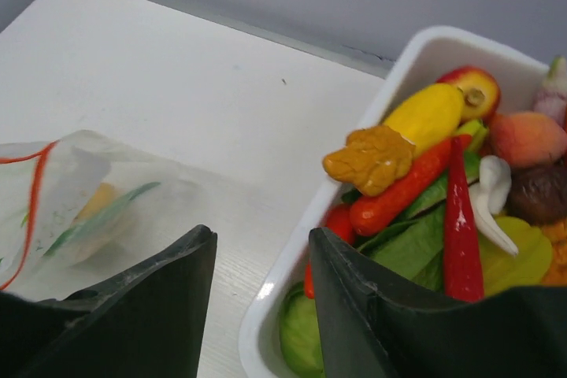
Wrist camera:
Projected onto the approach axis, the distance from the fingertips to the long red chili @ 460,220 comes to 8.7 centimetres.
The left-right offset of the orange pepper @ 397,192 with respect to the end effector is 12.3 centimetres right.
The approach-axis offset between the TCP and the tub @ 267,316 is 1.5 centimetres.
To bring the tool in line with the long red chili @ 460,220, nudge it right.
The forward offset of the orange pepper @ 397,192 from the gripper's fingertips along the gripper's axis is 11.8 centimetres.
